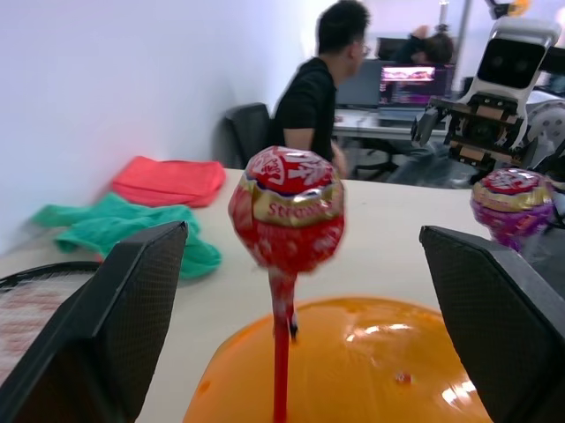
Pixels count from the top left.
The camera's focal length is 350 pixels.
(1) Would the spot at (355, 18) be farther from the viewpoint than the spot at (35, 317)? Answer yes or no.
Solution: Yes
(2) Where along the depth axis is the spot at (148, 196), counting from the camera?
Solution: About 67.7 cm
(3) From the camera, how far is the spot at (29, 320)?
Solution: About 40.4 cm
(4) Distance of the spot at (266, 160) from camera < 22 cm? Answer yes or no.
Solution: Yes
